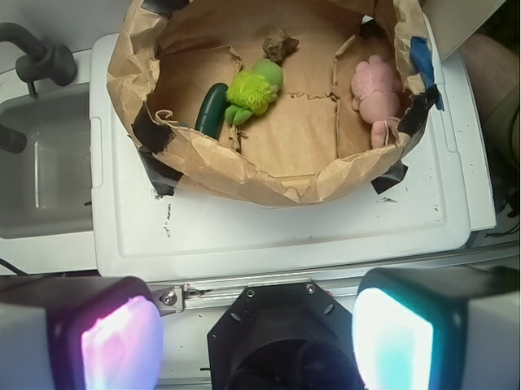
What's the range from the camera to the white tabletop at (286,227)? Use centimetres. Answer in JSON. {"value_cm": 28.9}
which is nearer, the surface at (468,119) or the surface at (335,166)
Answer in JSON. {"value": "surface at (335,166)"}
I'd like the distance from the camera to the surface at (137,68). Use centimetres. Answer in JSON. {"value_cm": 19.8}
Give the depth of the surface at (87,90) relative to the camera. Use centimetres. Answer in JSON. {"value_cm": 31.5}
